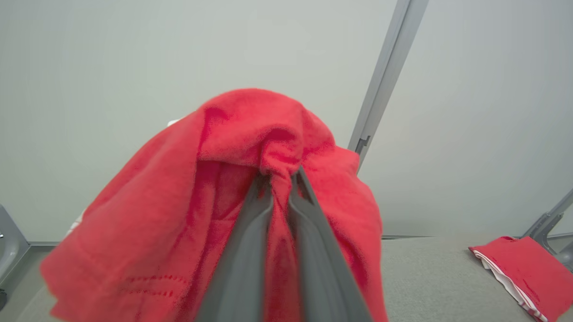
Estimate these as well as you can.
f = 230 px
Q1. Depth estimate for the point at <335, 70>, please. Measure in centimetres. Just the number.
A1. 52.1

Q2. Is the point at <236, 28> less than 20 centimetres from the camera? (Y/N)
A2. N

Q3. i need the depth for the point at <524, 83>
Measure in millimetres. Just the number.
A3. 577

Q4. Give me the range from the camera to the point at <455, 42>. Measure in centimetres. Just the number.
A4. 51.0

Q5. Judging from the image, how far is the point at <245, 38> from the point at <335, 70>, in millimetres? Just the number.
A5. 207

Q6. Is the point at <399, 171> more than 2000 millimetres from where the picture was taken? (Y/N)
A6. N

